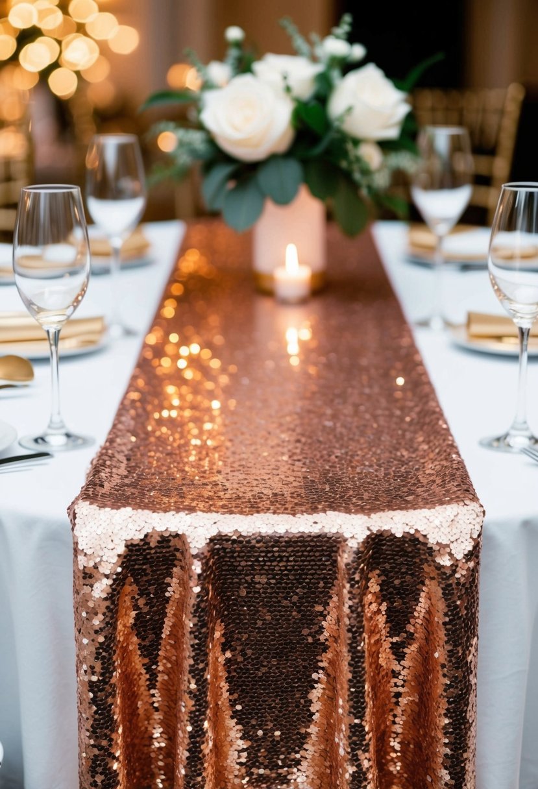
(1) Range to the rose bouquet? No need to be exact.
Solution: 5 feet.
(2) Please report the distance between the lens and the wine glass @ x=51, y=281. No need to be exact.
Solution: 4 feet.
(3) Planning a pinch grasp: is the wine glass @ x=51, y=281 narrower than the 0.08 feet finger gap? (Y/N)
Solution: N.
